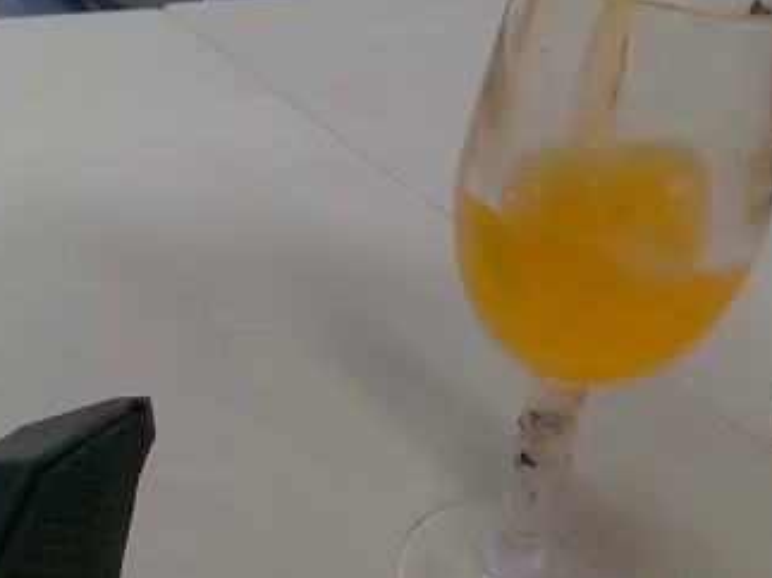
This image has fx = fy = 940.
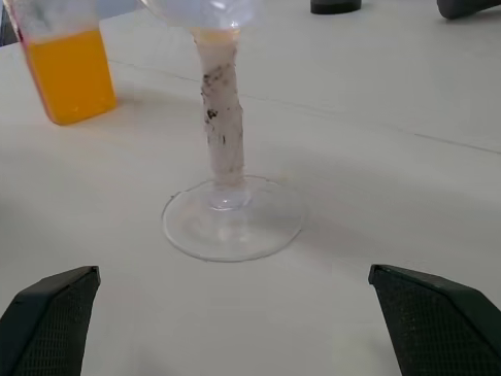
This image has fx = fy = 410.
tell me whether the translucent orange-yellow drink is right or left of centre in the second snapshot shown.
left
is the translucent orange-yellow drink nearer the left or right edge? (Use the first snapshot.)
right
